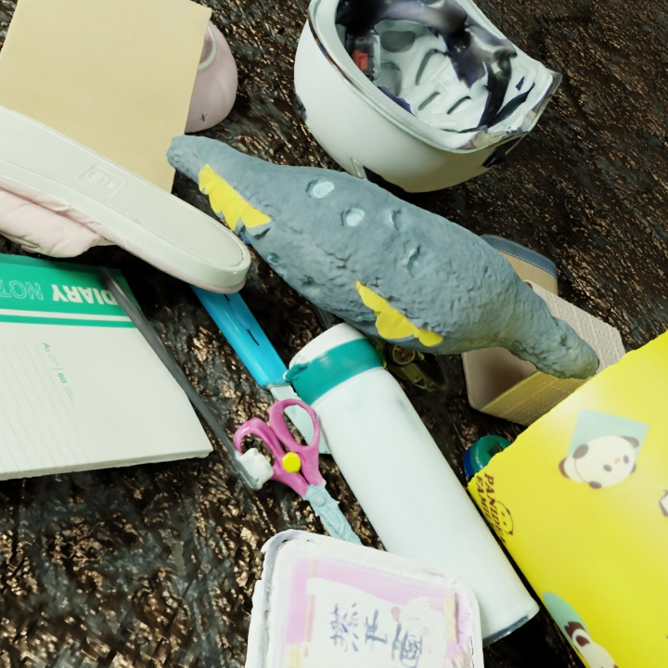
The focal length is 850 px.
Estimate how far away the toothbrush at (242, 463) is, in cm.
55.6
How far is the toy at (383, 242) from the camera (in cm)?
58.9
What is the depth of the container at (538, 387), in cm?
71.4
